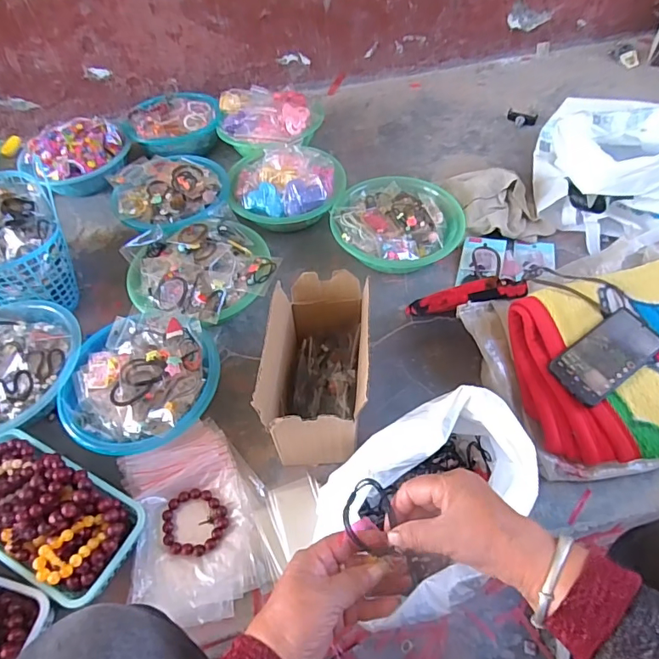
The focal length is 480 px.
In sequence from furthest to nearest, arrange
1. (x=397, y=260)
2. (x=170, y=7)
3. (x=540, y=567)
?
(x=170, y=7) > (x=397, y=260) > (x=540, y=567)

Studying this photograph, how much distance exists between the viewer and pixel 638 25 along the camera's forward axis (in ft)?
4.726

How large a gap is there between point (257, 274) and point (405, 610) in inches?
20.82

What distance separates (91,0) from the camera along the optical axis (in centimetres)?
103.6

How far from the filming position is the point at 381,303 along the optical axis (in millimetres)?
861

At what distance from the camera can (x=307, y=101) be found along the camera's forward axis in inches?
44.43

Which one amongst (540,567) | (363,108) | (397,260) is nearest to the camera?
(540,567)

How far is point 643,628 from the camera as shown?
0.290 m

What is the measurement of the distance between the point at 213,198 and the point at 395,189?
13.94 inches

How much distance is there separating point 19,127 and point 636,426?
4.765ft

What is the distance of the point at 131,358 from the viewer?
70.1 cm

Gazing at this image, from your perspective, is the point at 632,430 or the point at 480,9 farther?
the point at 480,9

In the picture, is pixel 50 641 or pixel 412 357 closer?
pixel 50 641

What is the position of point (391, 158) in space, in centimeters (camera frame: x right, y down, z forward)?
(14.5, -40.3, 112.5)

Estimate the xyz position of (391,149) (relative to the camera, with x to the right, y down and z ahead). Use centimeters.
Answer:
(15.0, -43.0, 114.3)

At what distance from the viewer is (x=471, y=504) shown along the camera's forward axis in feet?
1.140

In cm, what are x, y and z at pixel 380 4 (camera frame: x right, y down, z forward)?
(12.9, -81.4, 119.6)

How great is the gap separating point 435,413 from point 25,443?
21.55 inches

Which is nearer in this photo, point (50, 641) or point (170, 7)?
point (50, 641)

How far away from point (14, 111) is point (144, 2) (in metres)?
0.417

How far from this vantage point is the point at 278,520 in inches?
24.95

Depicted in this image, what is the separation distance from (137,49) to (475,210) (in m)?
0.876

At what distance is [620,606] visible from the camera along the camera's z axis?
297mm
